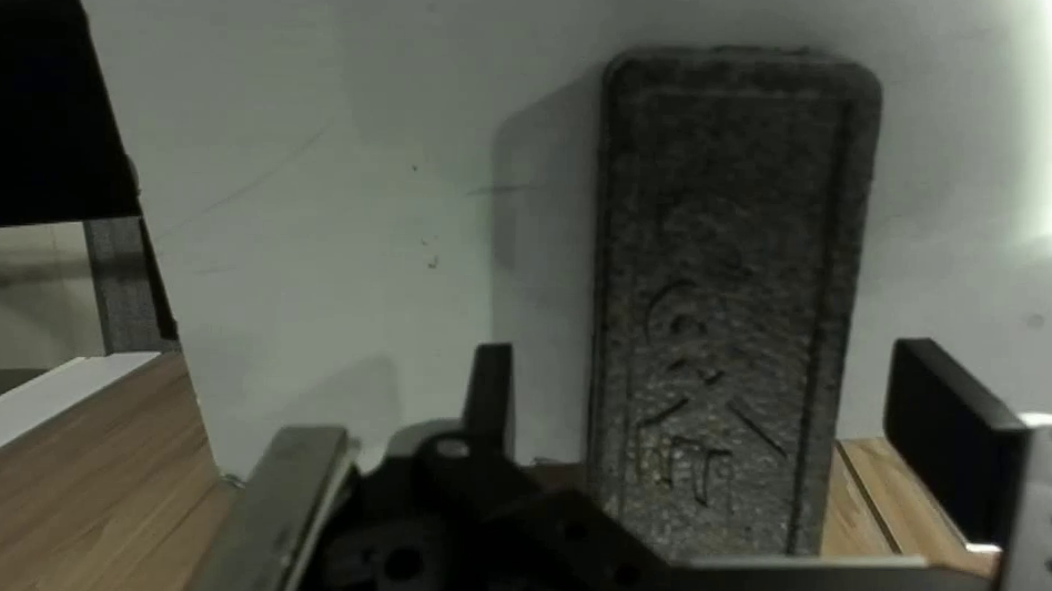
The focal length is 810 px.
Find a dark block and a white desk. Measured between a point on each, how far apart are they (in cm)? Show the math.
Dark block: at (726, 307), depth: about 17.5 cm
White desk: at (354, 263), depth: about 19.5 cm
Gap across the image: about 8.6 cm
Depth gap = 19.5 - 17.5 = 2.0 cm
Straight-line distance = sqrt(gap across the image^2 + depth gap^2) = sqrt(8.6^2 + 2.0^2) = 8.8 cm
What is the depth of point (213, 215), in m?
0.196
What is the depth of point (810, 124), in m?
0.163
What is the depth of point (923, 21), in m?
0.168
